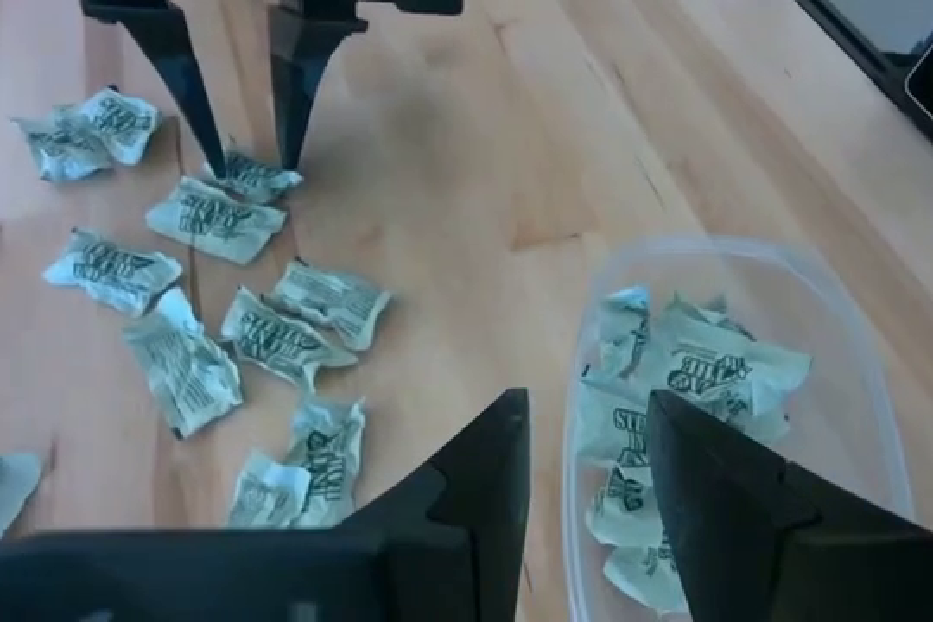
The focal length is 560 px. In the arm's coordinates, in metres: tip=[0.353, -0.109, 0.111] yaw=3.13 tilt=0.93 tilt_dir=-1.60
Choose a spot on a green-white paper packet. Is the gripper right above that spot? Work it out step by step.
Green-white paper packet: pixel (123, 275)
Spot straight below the gripper: (564, 531)
Gap right in the image: about -0.183 m
Gap up in the image: about 0.097 m
Image right, in the arm's axes = (cos(yaw), sin(yaw)) = (cos(3.13), sin(3.13)) = (-1.000, 0.012)
Image up, in the arm's axes = (-sin(yaw), cos(yaw)) = (-0.012, -1.000)
Move = gap right * image right + gap up * image up = -0.183 * (-1.000, 0.012) + 0.097 * (-0.012, -1.000) = (0.182, -0.099) m
New position = tip + move = (0.353, -0.109) + (0.182, -0.099) = (0.535, -0.208) m
Length of the move = sqrt(0.182^2 + (-0.099)^2) = 0.207 m
Lined up (within 0.02 m)? 0.207 >= 0.02, so no
